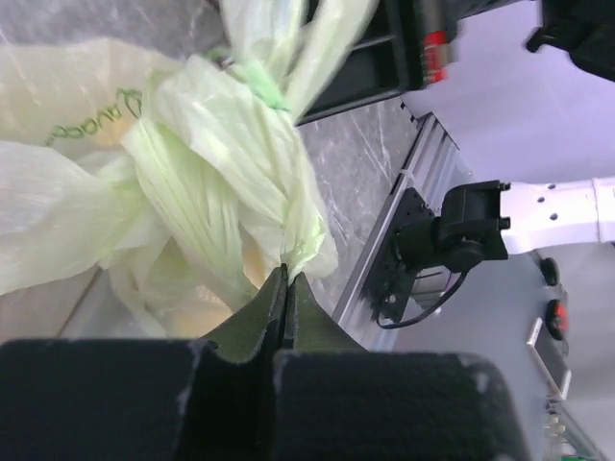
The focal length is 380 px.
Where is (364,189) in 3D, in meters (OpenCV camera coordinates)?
(0.078, -0.058, 0.502)

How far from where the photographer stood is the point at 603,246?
788 millimetres

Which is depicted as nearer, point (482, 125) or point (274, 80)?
point (274, 80)

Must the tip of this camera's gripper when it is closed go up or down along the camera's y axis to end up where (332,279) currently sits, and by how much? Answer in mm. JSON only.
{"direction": "down", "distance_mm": 36}

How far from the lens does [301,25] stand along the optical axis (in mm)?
149

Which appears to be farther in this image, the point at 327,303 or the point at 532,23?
the point at 532,23

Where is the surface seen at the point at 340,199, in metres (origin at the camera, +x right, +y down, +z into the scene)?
(0.043, -0.042, 0.467)

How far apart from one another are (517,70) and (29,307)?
66.4 cm

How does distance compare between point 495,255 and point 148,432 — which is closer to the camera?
point 148,432

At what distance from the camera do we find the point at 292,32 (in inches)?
5.74

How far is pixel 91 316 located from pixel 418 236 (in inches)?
14.13

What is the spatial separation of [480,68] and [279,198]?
0.577 m

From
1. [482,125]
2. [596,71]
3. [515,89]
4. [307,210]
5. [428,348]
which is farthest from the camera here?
[482,125]

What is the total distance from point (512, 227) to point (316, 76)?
30.2 cm

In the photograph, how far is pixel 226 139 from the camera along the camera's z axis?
0.142 meters

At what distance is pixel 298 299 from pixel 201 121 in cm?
7.7

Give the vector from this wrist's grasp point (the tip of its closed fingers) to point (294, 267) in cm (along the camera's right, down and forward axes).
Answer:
(0.2, -0.5, -1.5)

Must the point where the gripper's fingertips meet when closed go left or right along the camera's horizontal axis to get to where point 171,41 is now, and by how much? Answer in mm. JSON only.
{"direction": "left", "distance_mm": 127}

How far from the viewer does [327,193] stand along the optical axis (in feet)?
1.492

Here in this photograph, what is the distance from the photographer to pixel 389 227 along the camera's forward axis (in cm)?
50.4

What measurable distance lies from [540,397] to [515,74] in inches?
22.32

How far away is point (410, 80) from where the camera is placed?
0.169 m

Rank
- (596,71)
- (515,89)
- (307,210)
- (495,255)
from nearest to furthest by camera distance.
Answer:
(307,210) → (596,71) → (495,255) → (515,89)

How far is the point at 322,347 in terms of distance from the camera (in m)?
0.034

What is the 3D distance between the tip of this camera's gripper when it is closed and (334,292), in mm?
283

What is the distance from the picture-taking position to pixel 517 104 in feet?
1.962

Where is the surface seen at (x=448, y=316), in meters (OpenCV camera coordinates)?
(0.209, 0.123, 0.552)
